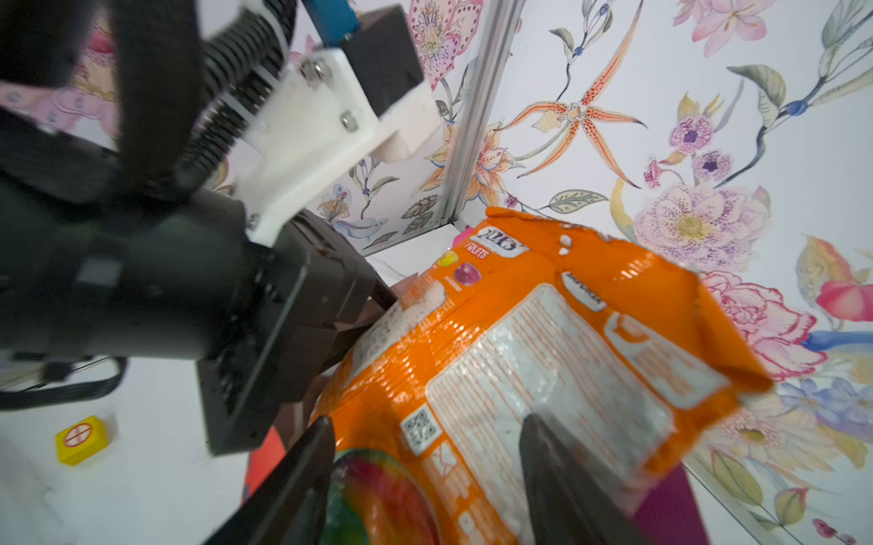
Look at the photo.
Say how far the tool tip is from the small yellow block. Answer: 42 cm
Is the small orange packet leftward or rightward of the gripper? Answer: right
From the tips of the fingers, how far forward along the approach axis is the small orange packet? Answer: 3 cm
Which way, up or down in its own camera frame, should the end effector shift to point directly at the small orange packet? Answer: up
